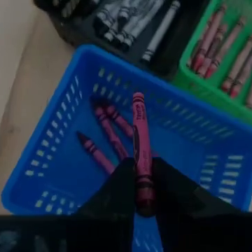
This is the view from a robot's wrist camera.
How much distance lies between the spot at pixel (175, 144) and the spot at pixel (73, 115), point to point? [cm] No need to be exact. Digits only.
10
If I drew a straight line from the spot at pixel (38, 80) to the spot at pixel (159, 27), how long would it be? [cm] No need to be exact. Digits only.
13
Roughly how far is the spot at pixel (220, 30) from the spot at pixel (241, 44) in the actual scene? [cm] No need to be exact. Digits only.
3
